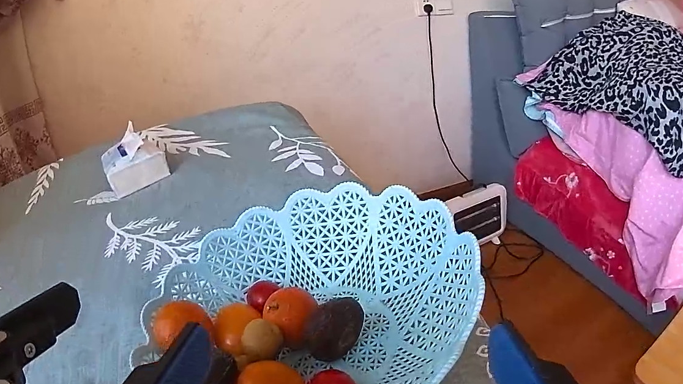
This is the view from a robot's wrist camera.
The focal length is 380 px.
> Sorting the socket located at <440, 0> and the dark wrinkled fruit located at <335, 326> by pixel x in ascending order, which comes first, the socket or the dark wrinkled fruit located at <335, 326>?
the dark wrinkled fruit
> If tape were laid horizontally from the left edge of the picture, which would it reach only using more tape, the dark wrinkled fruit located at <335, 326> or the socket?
the socket
